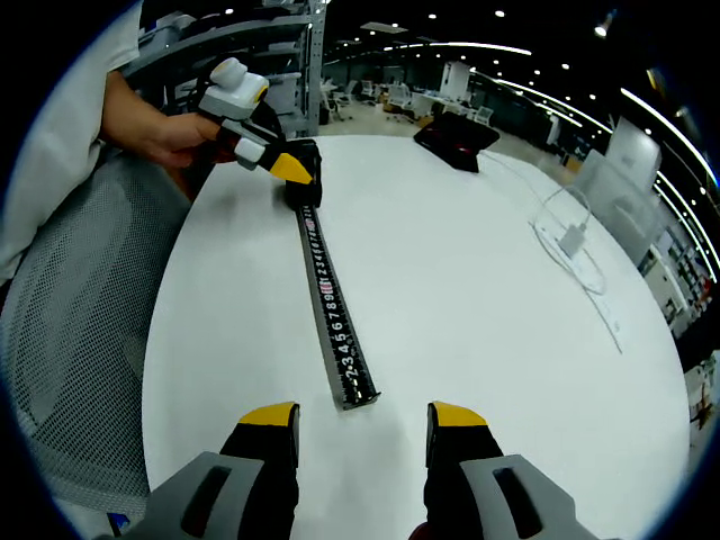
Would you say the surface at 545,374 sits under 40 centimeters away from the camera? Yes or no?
Yes
